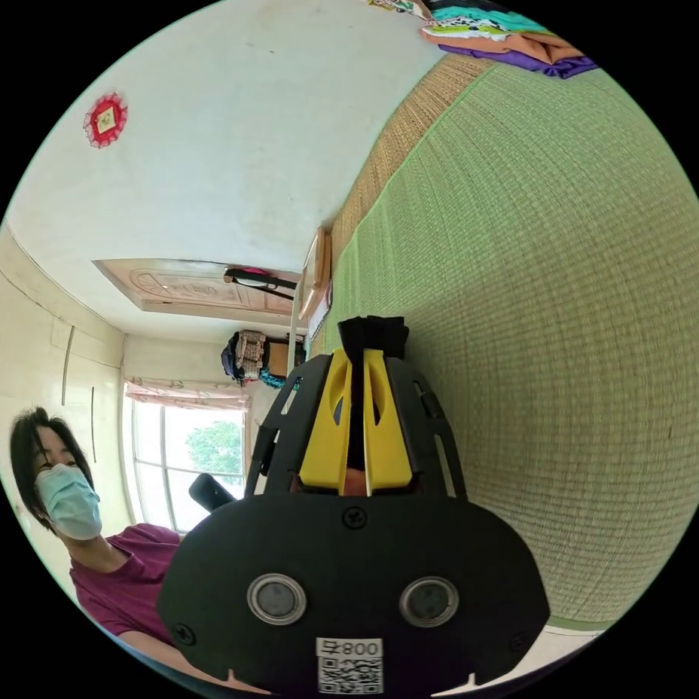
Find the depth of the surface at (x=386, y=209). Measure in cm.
47.4 cm
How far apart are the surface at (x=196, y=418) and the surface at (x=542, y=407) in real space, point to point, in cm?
414.7 cm
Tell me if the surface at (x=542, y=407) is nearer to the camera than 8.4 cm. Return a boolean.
false
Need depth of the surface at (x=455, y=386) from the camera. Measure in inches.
10.2 in
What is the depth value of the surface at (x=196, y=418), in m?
2.977 m
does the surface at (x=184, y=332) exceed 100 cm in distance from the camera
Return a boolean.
true
